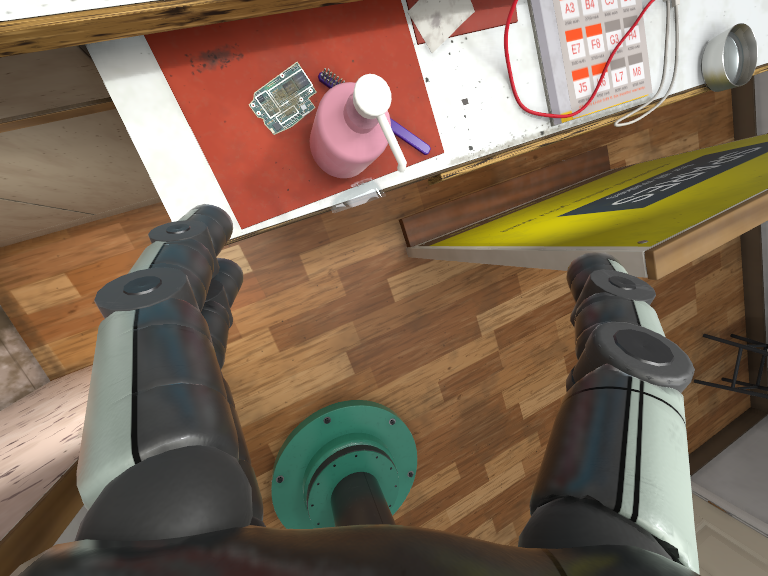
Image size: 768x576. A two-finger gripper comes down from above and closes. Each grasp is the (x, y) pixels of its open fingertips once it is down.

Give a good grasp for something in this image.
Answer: [[343, 149], [397, 92]]

